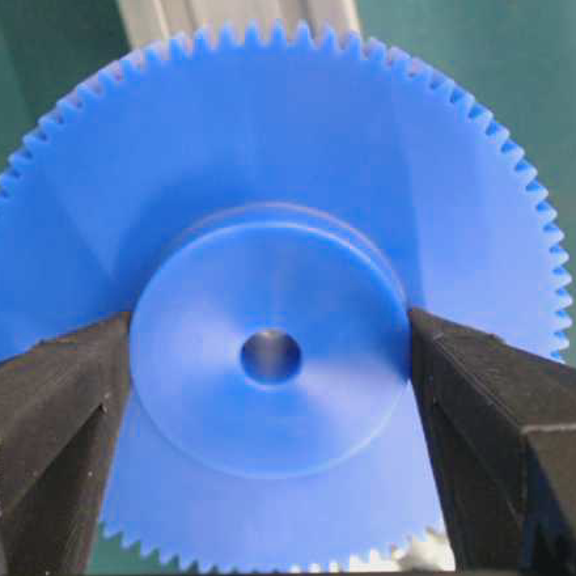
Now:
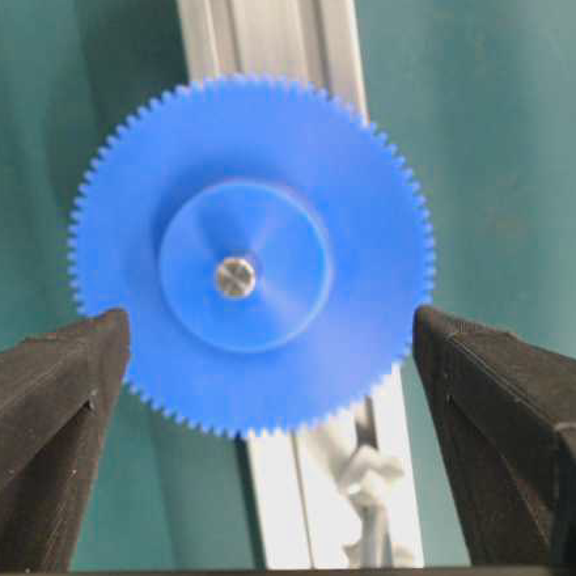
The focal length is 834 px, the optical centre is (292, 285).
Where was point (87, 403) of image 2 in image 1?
on the gripper
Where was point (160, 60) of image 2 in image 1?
[99, 29]
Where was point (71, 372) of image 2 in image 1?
on the gripper
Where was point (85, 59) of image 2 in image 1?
[4, 35]
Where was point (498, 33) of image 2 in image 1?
out of view
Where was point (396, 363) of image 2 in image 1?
hidden
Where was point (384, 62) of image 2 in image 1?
[390, 5]
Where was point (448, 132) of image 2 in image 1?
[479, 92]
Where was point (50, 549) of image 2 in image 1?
on the gripper
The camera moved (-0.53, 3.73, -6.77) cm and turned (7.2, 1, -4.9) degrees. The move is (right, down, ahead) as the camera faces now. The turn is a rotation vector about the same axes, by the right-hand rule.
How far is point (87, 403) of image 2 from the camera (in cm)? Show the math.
Match in image 1: it moves with the camera, so can't triangulate
Depth: about 14.3 cm
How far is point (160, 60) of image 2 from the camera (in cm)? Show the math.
Match in image 1: (99, 29)
Lens distortion: small
Without the rotation = (99, 29) rotated by (-7.2, -1, 4.9) degrees = (107, 124)
Parallax in y = 124 - 60 = 64 px
Pixels from centre = 124 - 285 = -161 px
Depth = (focal length * move down - pixels from centre * move ahead) / parallax = (834 * 3.73 - (-161) * (-6.77)) / 64 = (3110.82 - 1089.97) / 64 = 2020.85 / 64 = 31.6 cm
